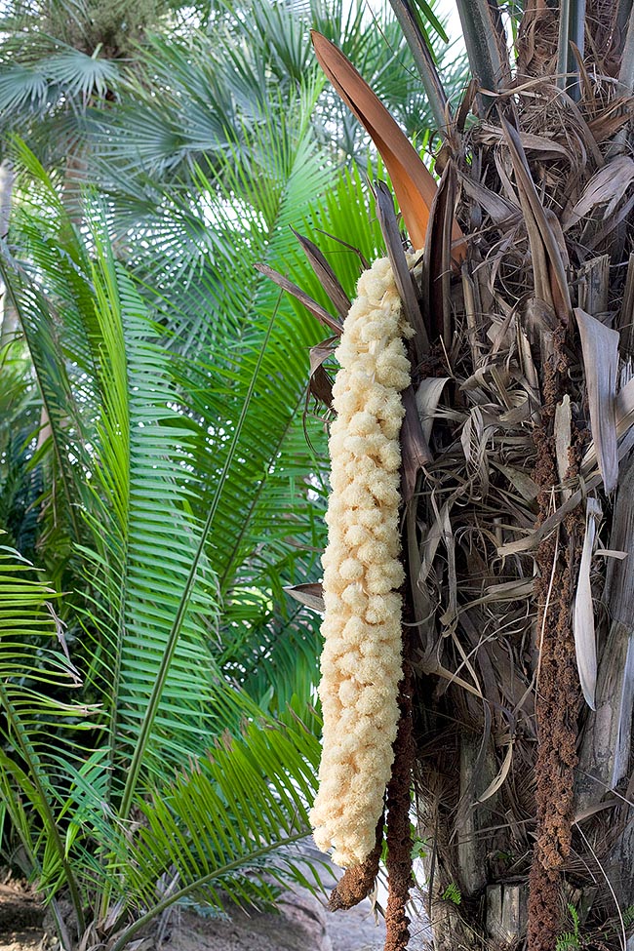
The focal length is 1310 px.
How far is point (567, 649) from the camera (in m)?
1.606
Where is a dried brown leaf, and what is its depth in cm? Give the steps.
Location: (586, 610)
Edges: (588, 705), (590, 496)
Span in the image = sqrt((590 - 588)**2 + (705 - 496)**2) = 209 px
Real span ~ 25.0 cm
Distance = focal length * real span / span in the image = 1310 * 25.0 / 209 = 156.7 cm
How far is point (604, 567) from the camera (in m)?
1.669
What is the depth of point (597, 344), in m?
1.578
